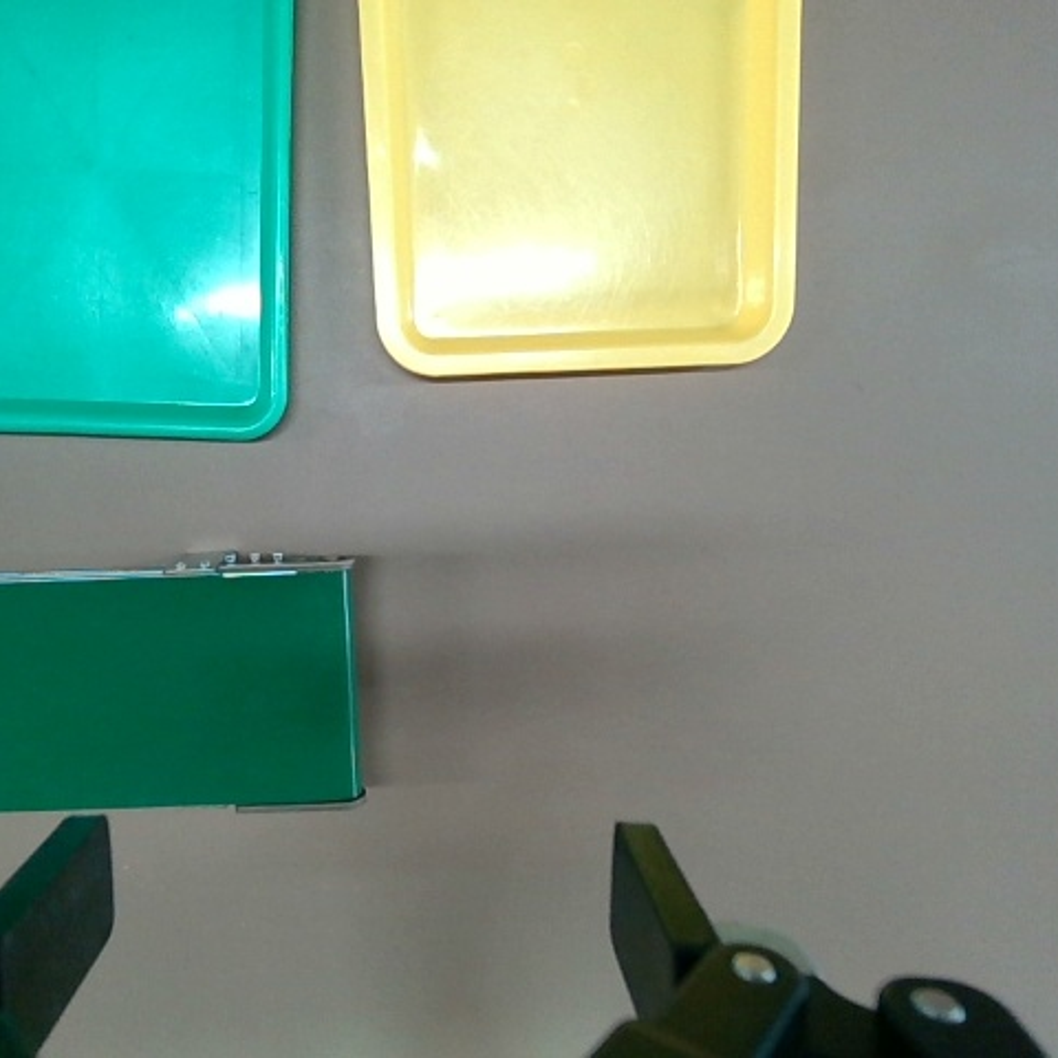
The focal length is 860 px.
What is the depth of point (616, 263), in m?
0.558
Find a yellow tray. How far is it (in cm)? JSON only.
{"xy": [585, 164], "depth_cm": 54.7}
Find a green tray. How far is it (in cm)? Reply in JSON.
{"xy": [192, 684], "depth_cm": 52.9}
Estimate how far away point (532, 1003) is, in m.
0.638
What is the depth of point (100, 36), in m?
0.534
